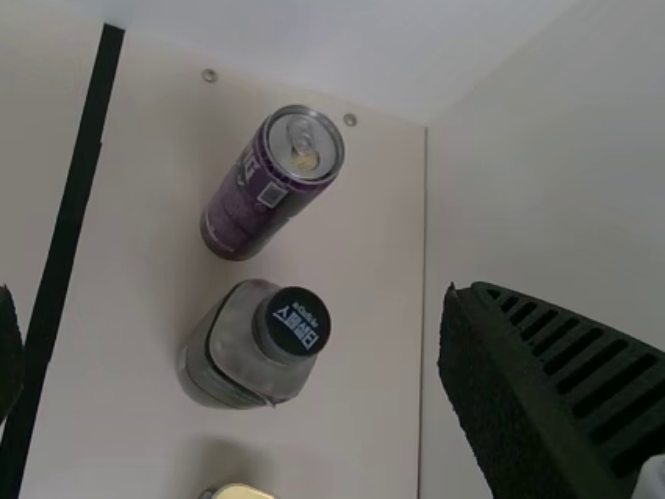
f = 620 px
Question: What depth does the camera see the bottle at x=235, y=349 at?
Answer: Close to 0.339 meters.

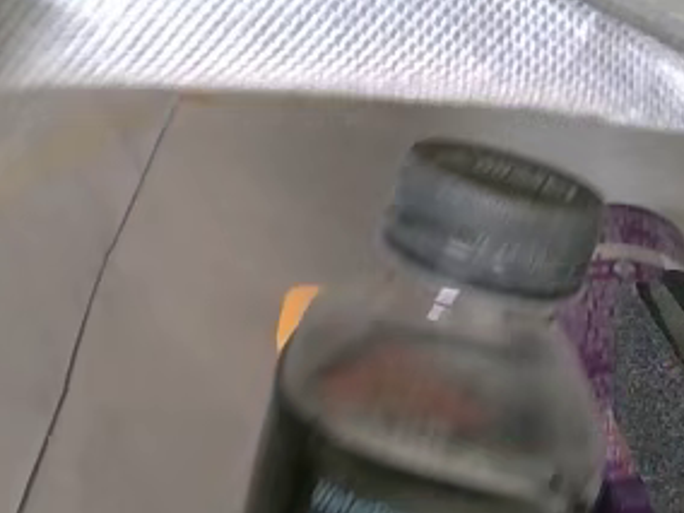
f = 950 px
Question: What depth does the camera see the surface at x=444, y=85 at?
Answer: Close to 0.120 meters.

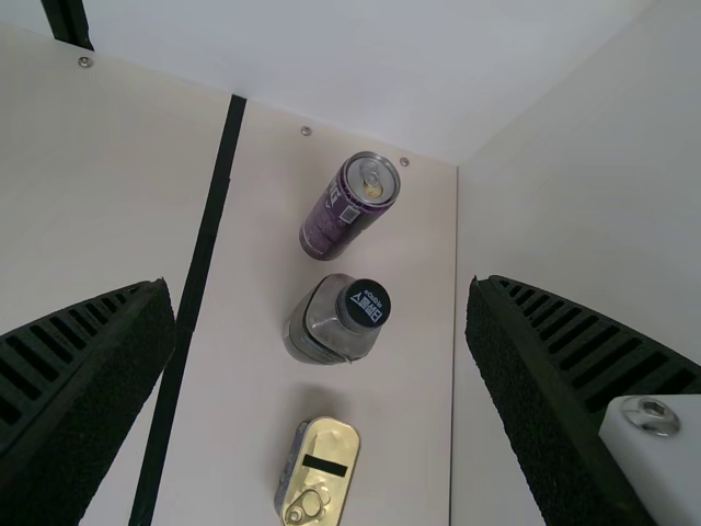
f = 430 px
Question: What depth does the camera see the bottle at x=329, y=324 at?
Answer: Close to 0.341 meters.

